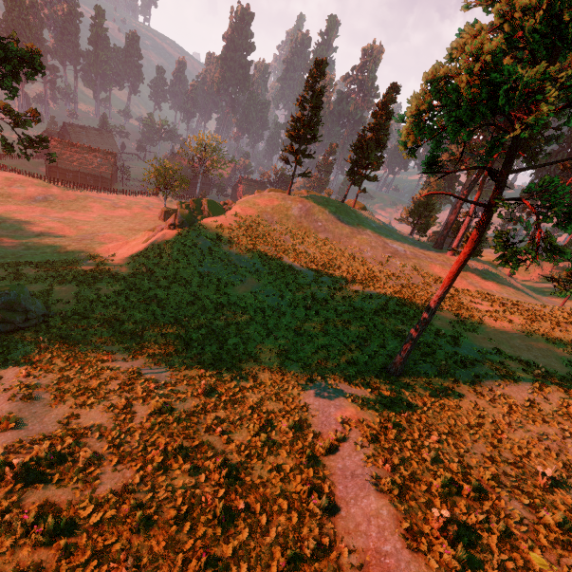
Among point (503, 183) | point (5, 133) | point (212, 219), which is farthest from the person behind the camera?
point (5, 133)

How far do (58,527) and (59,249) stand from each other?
3579 centimetres

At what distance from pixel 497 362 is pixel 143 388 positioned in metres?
20.5

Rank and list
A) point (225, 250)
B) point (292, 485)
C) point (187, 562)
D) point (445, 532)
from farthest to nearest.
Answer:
point (225, 250)
point (292, 485)
point (445, 532)
point (187, 562)

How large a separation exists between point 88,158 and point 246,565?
81.9 meters

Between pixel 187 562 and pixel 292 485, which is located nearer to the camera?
pixel 187 562

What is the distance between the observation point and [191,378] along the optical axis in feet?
52.8

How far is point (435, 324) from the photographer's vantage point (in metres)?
23.0

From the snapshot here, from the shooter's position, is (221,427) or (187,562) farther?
(221,427)

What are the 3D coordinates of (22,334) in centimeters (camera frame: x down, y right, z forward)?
(315, -1719, 1944)

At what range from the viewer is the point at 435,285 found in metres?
33.9

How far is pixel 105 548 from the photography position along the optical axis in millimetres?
6832

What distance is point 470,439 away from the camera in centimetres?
1359

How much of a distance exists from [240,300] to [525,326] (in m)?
23.4

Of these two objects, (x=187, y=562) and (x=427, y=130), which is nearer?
(x=187, y=562)

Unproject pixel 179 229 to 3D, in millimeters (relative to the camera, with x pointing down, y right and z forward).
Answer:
(-6156, -11523, 32671)

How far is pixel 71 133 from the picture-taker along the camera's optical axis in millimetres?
78132

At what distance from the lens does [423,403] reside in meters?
15.8

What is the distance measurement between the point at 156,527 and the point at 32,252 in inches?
1445

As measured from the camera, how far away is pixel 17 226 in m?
40.0

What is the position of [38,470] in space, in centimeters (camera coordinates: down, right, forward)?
(543, -731, 880)

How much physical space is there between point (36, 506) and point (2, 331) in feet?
55.4

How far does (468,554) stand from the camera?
734 cm
